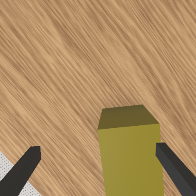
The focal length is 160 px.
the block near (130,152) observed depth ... 15 centimeters
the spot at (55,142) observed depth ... 25 centimeters
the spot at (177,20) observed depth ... 21 centimeters
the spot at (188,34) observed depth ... 21 centimeters
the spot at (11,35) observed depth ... 23 centimeters
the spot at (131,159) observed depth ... 16 centimeters
